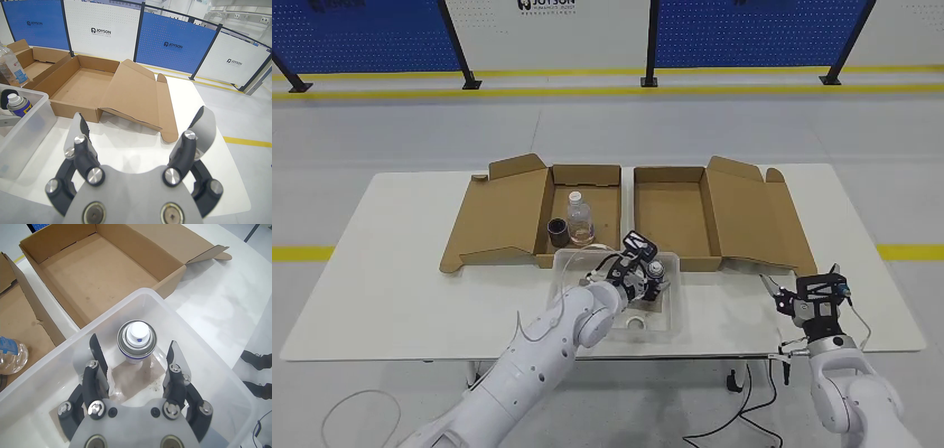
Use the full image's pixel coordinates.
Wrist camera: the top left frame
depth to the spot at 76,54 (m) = 2.38
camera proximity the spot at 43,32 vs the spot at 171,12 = spot at 171,12
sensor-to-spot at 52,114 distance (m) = 0.27
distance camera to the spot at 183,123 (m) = 0.37
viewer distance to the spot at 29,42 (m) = 2.23
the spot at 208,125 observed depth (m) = 0.08
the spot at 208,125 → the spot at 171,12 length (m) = 2.50
